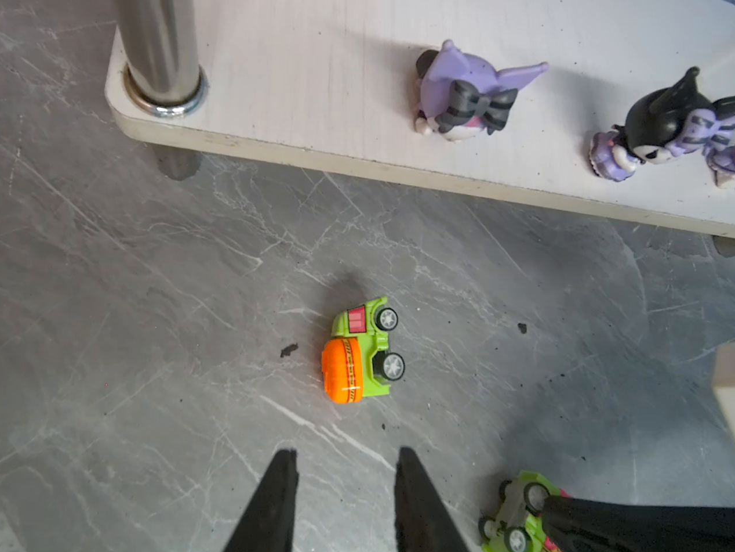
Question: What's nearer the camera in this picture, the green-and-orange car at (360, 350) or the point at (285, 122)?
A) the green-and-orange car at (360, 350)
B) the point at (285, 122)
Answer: B

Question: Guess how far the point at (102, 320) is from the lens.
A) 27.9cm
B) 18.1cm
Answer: B

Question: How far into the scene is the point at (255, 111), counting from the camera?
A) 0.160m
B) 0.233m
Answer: A

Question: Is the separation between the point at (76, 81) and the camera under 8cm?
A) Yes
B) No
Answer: B

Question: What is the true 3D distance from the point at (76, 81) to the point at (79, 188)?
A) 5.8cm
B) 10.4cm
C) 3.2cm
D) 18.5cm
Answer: A

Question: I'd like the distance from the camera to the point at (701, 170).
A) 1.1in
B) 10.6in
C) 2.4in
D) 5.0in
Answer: B

